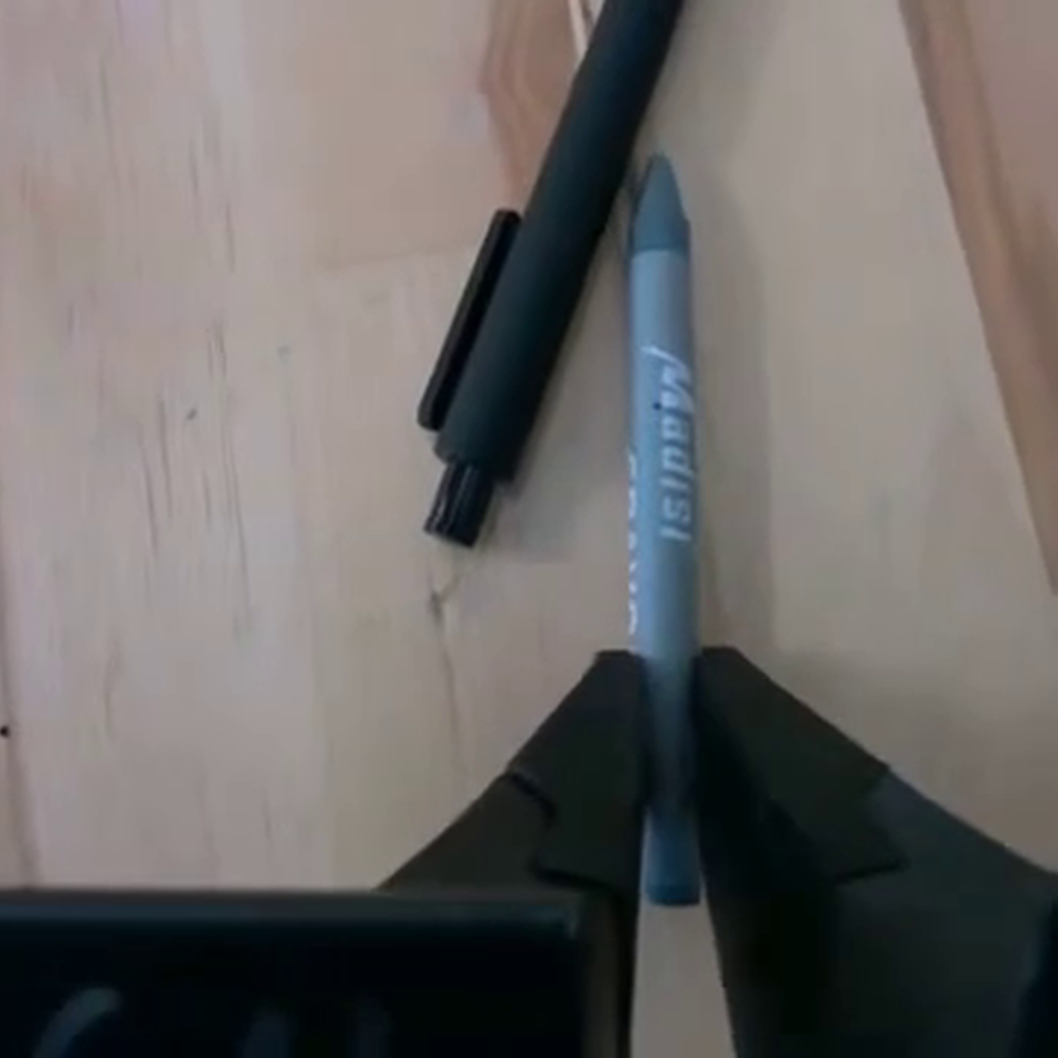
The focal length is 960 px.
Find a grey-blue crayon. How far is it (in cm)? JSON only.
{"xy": [662, 465], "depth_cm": 10.4}
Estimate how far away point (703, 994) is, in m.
0.101
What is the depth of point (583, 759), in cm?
7.7
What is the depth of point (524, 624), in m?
0.109
